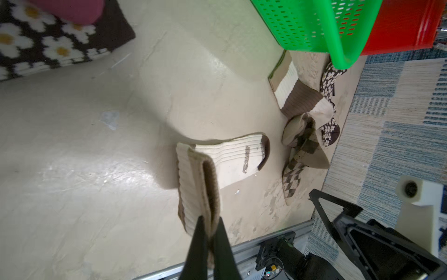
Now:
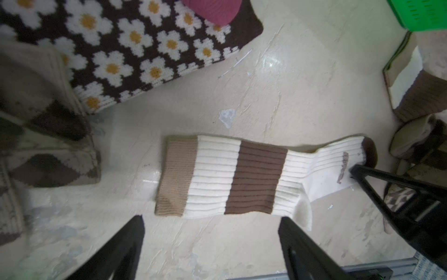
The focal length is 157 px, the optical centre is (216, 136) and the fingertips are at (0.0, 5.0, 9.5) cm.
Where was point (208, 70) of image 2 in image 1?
[75, 70]
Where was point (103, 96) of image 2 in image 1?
out of view
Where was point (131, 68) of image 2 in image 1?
out of view
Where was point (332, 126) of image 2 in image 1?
[229, 124]
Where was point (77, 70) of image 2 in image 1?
out of view
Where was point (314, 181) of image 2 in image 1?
[222, 170]
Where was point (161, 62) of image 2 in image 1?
out of view
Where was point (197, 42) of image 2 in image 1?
[48, 39]
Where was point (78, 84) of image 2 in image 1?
out of view
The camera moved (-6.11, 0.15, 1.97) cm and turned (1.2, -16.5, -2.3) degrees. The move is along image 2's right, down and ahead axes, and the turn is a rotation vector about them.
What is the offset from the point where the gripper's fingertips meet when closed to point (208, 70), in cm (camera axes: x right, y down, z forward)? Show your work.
In image 1: (75, 70)
Lens distortion: small
Without the rotation = (75, 70) rotated by (-1.2, 16.5, 2.3) degrees = (144, 81)
Parallax in x = 144 - 208 = -64 px
Pixels from centre = 144 - 216 = -72 px
Depth = (focal length · move right - pixels from centre · move ahead) / parallax = (157 · (-6.11) - (-72) · 1.97) / (-64) = (-959.27 - (-141.84)) / (-64) = -817.43 / (-64) = 12.8 cm
Right of the camera ≈ -0.6 cm
Down from the camera ≈ -5.0 cm
From the fingertips = (right, down, depth) - fingertips = (-0.6, -5.0, 12.8) - (0.0, 5.0, 9.5) = (-0.6, -10.0, 3.3) cm
Between the fingers? no
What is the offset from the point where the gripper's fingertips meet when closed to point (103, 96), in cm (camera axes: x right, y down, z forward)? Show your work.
In image 1: out of view, so can't triangulate
Estimated depth ≈ 9.1 cm
Right of the camera = (x - centre x) · depth / focal length = (103 - 216) · 9.1 / 157 = -6.5 cm
Down from the camera = (y - centre y) · depth / focal length = (96 - 136) · 9.1 / 157 = -2.3 cm
From the fingertips = (right, down, depth) - fingertips = (-6.5, -2.3, 9.1) - (0.0, 5.0, 9.5) = (-6.5, -7.3, -0.4) cm
Between the fingers? no
